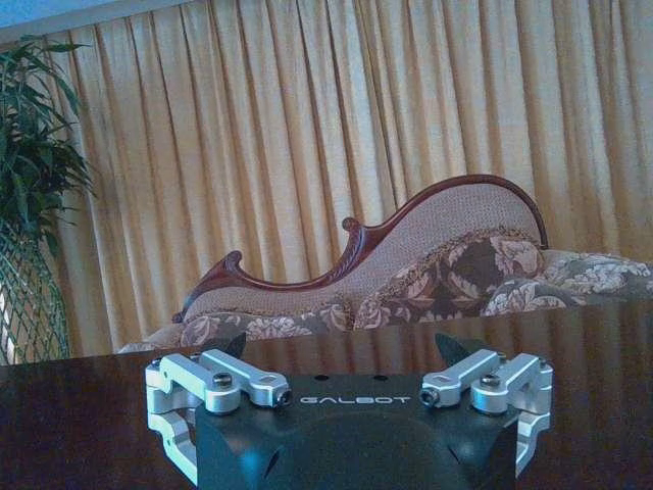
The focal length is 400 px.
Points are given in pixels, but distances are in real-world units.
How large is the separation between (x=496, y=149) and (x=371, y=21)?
0.993m

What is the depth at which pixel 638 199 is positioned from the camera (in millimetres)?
2146

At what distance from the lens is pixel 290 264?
7.803 feet

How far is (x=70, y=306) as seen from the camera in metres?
2.544

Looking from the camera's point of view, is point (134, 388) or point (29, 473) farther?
point (134, 388)

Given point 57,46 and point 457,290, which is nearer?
point 457,290

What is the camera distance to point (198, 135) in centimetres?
238.8

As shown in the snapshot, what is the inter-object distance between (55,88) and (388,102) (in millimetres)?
1985

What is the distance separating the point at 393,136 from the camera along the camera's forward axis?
2.241m

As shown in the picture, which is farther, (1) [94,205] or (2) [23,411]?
(1) [94,205]

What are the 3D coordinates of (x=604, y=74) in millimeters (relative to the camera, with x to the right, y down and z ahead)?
(1497, -922, 2100)

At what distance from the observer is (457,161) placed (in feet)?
7.287

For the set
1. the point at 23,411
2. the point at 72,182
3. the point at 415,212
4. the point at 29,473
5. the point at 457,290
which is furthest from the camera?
the point at 72,182

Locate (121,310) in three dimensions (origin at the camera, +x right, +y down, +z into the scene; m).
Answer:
(-1.271, 0.401, 2.522)

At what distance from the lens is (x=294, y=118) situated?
2298mm

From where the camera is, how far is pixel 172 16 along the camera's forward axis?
234.0cm

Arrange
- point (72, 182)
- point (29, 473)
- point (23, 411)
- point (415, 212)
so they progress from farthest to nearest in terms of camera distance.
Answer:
1. point (72, 182)
2. point (415, 212)
3. point (23, 411)
4. point (29, 473)

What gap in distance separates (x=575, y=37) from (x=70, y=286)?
3.284 m

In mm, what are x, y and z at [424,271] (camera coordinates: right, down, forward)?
(385, 88, 1499)

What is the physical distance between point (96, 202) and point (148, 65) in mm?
899

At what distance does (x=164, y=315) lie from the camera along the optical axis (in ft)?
8.225

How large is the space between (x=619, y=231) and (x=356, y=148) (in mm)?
1467

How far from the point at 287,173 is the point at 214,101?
610 millimetres
